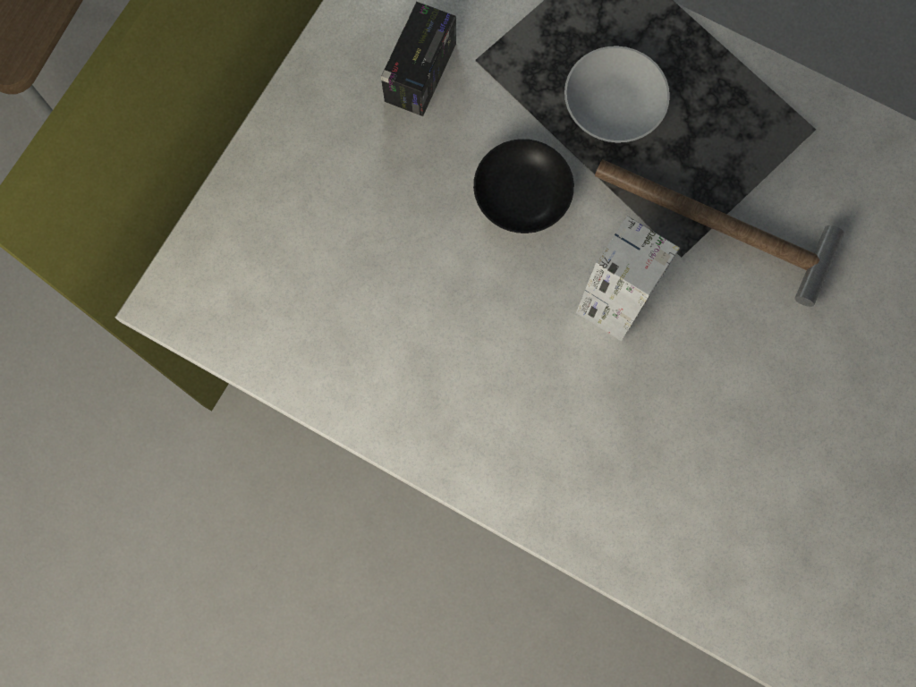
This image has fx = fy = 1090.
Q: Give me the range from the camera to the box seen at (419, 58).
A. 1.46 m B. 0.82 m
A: A
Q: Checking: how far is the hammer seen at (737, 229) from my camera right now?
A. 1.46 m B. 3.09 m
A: A
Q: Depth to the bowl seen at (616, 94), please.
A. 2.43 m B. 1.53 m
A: B
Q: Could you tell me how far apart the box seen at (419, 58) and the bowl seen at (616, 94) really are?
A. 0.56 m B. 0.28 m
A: B
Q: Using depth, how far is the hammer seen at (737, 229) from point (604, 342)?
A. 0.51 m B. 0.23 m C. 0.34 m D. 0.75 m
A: B
